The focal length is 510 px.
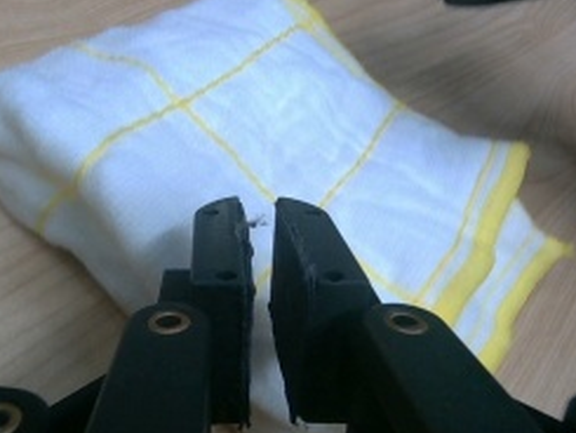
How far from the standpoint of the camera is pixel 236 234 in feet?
0.293

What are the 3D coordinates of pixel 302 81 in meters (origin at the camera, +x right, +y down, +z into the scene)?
(0.004, -0.043, 0.164)

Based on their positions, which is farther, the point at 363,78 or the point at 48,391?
the point at 363,78

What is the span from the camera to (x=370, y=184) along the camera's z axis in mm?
155

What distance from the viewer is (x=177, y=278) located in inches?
3.23

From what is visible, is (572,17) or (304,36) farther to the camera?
(572,17)

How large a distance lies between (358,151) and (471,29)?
17.9cm

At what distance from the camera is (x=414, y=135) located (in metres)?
0.179

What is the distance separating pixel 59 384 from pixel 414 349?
8.1 centimetres

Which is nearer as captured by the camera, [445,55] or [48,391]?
[48,391]

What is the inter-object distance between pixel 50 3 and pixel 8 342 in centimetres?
13.1

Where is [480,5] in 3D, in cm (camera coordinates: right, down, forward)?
(6.0, -6.6, 17.2)

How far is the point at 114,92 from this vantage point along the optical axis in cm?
12.4

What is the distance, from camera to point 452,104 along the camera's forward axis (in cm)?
24.6

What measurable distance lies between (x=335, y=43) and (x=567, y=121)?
15.1cm

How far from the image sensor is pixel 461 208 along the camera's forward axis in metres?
0.168

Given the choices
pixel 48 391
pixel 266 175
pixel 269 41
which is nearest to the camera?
pixel 48 391

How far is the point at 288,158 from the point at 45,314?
74 mm

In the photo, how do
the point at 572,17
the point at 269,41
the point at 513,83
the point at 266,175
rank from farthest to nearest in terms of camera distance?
the point at 572,17 → the point at 513,83 → the point at 269,41 → the point at 266,175

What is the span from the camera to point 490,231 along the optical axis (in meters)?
0.169

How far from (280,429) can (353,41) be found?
0.193 meters

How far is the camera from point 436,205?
16.4 centimetres

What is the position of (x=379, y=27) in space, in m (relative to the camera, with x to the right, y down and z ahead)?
(0.044, -0.093, 0.263)
